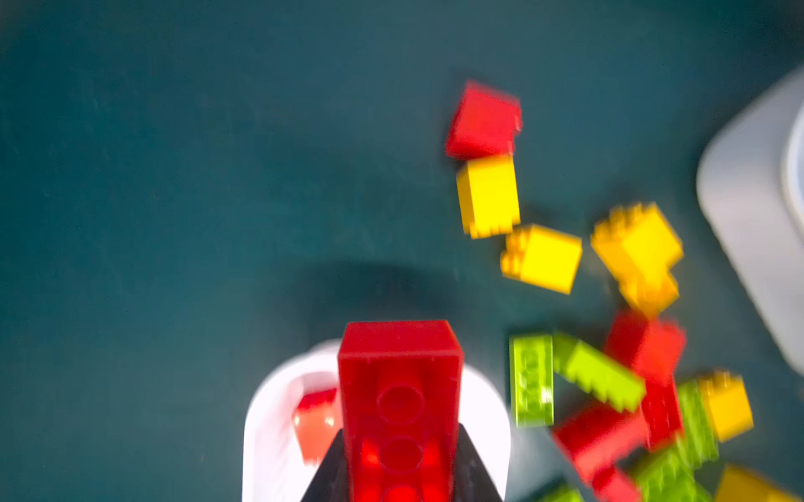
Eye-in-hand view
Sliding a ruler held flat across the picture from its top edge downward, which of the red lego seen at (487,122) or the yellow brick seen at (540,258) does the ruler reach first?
The red lego
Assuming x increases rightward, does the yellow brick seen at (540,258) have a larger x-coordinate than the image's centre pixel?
Yes
